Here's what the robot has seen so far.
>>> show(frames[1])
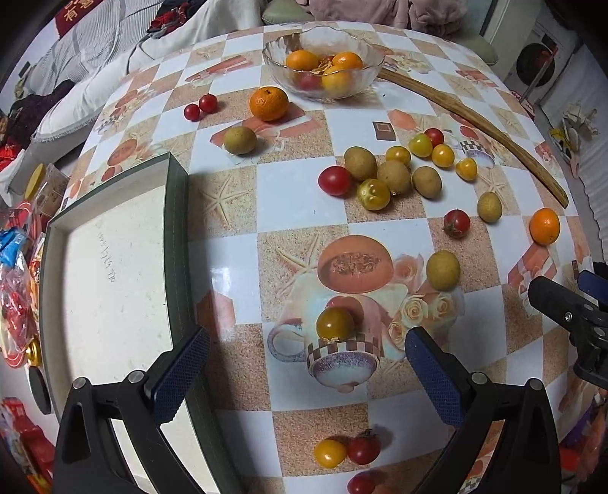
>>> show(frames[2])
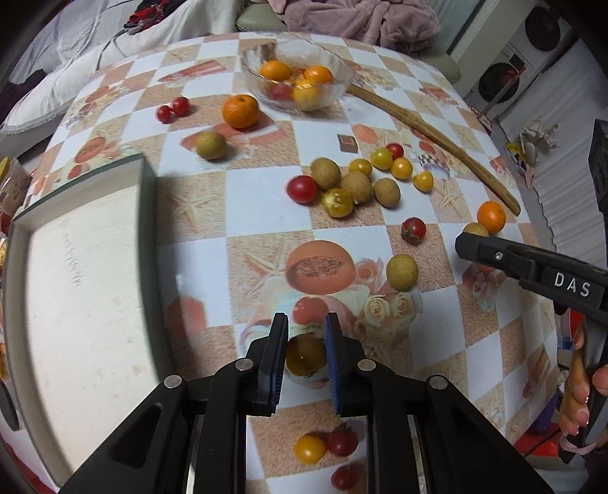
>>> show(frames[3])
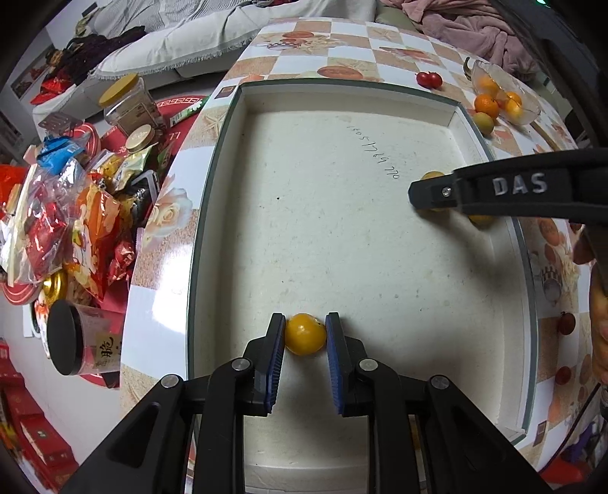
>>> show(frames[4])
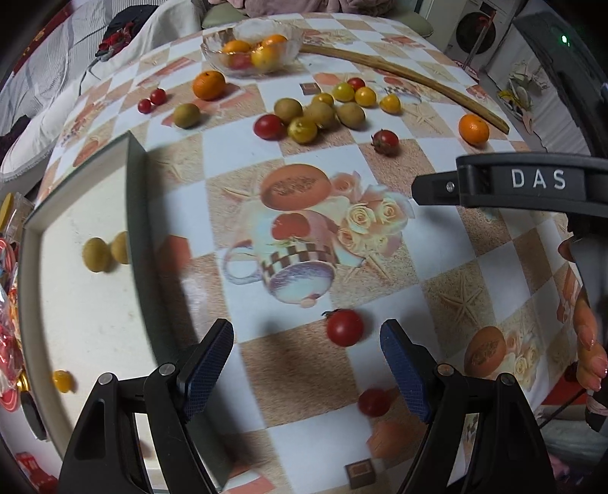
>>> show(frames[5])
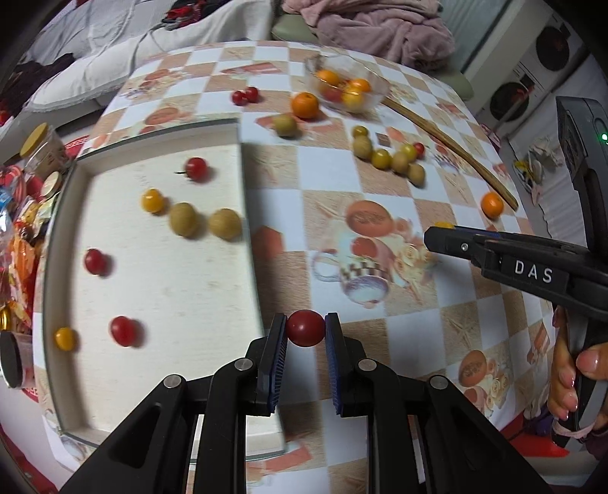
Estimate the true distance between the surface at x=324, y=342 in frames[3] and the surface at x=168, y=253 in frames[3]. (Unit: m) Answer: Roughly 0.123 m.
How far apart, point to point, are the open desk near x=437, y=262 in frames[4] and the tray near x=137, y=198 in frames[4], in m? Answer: roughly 0.236 m
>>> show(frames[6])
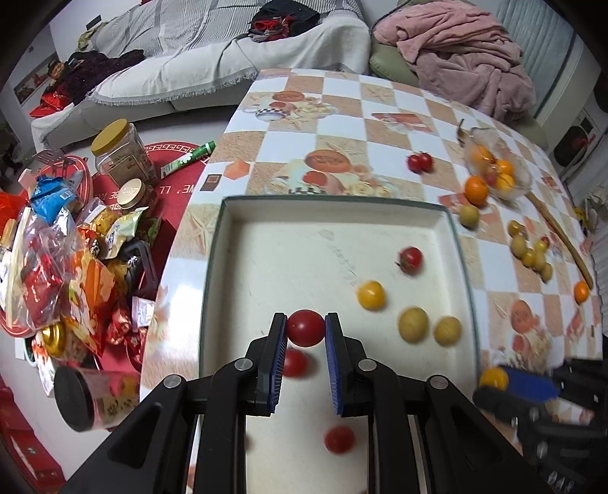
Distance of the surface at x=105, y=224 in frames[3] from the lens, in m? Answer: Depth: 0.248 m.
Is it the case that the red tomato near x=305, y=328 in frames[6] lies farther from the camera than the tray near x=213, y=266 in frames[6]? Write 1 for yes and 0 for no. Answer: 0
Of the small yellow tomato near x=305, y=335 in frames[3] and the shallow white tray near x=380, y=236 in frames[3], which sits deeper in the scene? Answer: The shallow white tray is deeper.
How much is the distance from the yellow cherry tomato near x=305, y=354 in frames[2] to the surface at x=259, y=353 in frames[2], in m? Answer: roughly 0.031 m
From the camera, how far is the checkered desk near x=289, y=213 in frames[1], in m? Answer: Its depth is about 0.170 m.
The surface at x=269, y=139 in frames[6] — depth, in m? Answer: It's 0.266 m away.
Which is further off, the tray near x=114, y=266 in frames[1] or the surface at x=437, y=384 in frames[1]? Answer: The farther one is the tray near x=114, y=266 in frames[1].
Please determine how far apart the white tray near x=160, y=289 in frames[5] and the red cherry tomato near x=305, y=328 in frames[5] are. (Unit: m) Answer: roughly 0.129 m
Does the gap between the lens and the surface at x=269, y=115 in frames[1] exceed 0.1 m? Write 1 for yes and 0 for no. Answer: 1
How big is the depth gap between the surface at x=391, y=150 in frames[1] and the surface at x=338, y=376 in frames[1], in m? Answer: About 0.024 m.
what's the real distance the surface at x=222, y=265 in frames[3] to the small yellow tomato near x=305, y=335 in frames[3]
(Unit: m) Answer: It comes to 0.068 m.
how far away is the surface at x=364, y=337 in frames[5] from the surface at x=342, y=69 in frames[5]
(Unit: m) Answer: Around 0.390 m, point to point.
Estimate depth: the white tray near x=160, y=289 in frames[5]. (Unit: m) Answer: 0.162 m or so.
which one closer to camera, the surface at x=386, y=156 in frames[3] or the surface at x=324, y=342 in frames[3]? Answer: Looks like the surface at x=324, y=342 in frames[3].
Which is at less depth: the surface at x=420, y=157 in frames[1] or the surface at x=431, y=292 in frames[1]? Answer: The surface at x=431, y=292 in frames[1] is the nearer one.
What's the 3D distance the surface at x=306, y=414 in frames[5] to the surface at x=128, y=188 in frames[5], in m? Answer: roughly 0.270 m
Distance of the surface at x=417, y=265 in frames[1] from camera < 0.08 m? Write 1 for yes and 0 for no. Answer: 0
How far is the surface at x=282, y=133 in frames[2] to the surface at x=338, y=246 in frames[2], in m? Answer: Looks like 0.125 m.
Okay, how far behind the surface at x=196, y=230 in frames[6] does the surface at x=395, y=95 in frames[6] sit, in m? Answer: Approximately 0.119 m.
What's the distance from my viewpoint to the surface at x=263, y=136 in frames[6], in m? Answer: 0.268 m.
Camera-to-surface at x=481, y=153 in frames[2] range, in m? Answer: Close to 0.277 m.
